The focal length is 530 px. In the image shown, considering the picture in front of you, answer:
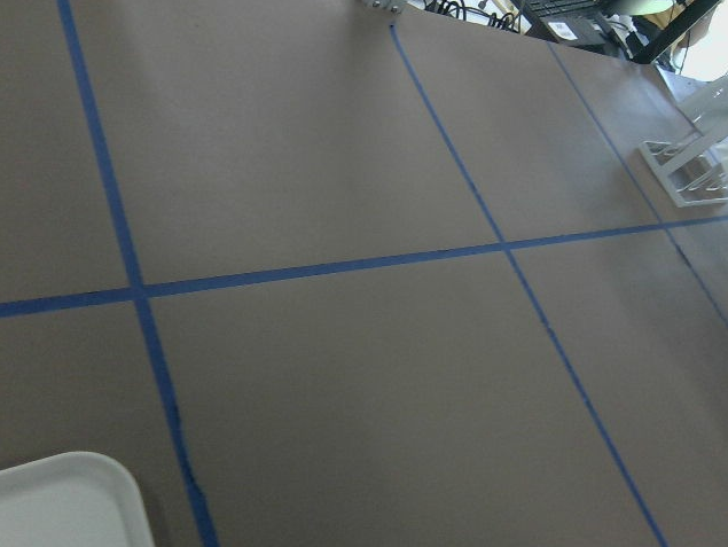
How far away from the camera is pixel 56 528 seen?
0.29 m

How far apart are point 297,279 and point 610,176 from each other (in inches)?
23.92

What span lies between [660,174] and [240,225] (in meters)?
0.79

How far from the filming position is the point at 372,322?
46.3 cm

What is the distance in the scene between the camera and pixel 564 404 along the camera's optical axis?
53.3 centimetres

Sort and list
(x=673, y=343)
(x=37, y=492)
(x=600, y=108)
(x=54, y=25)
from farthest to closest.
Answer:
(x=600, y=108) → (x=673, y=343) → (x=54, y=25) → (x=37, y=492)

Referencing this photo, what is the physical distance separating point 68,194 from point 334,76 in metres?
0.33

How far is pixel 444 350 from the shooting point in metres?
0.49

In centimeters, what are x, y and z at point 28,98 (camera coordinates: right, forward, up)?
(-25.5, 40.4, 13.3)

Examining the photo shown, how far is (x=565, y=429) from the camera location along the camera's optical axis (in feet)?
1.70

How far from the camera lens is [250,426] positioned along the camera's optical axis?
14.49 inches

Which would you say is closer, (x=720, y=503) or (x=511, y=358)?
(x=511, y=358)

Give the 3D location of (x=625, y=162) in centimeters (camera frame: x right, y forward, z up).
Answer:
(43.3, 88.4, 18.4)

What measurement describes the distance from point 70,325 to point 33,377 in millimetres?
39

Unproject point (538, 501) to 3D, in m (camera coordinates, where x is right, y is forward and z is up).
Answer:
(0.150, 0.458, -0.197)

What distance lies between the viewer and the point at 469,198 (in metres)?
0.62

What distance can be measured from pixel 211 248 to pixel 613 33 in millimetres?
1341

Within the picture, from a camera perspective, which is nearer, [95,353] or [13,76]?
[95,353]

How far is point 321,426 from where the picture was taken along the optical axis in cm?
39.4

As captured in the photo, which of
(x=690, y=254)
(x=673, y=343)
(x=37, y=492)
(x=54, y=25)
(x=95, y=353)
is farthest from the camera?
(x=690, y=254)

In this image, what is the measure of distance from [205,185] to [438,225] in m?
0.25

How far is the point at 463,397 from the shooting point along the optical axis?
0.47 m

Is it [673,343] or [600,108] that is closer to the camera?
[673,343]
